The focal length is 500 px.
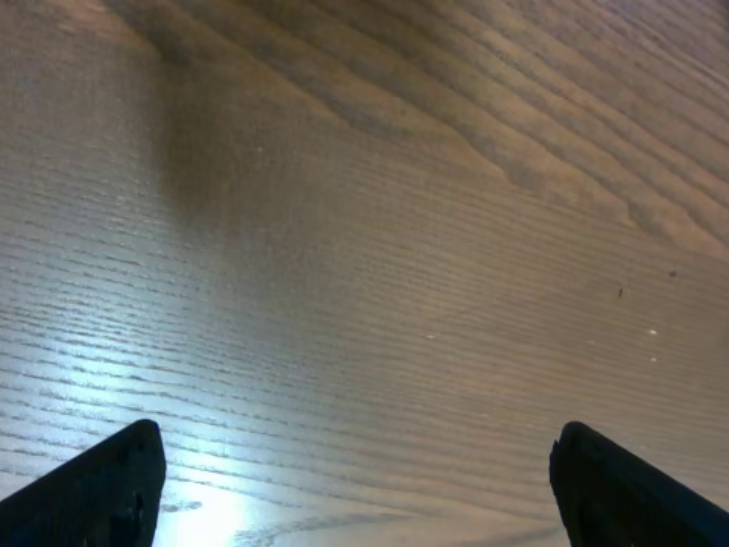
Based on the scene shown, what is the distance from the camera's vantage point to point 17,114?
17.4 centimetres

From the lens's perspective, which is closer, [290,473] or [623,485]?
[623,485]

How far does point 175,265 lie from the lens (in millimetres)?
201

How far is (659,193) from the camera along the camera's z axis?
27.4 cm

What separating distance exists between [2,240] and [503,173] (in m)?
0.214

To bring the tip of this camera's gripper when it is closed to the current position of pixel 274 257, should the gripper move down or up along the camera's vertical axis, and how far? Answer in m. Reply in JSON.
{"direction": "up", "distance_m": 0.041}

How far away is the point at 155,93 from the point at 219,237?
0.198 ft

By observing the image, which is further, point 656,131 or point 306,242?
point 656,131

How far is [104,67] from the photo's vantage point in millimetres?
179

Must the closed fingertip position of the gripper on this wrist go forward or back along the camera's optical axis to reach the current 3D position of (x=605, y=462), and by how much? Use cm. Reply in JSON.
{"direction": "back", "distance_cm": 1.8}

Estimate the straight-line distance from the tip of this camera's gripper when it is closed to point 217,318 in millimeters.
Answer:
131

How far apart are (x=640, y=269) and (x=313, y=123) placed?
201mm

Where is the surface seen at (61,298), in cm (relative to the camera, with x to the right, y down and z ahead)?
(-11.9, 1.0, 19.0)

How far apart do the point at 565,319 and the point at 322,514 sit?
16.3cm

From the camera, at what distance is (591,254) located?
26.7 cm

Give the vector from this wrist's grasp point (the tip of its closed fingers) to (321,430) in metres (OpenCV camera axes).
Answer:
(-0.018, 0.042, 0.141)

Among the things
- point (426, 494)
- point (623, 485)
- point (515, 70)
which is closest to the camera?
point (623, 485)

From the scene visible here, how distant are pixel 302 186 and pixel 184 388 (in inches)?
3.99

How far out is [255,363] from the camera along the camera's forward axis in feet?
0.721

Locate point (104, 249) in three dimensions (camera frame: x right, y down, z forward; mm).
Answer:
(-102, -9, 191)

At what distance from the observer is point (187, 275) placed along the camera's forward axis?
0.203 m

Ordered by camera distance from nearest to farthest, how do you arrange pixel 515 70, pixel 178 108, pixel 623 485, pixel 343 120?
pixel 623 485
pixel 178 108
pixel 343 120
pixel 515 70

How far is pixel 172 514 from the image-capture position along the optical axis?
221 mm

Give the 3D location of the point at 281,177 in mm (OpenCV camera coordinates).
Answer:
(-35, -41, 208)

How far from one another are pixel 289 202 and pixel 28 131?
9.9 cm

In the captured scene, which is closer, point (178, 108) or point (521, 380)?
point (178, 108)

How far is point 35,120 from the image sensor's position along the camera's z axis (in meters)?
0.176
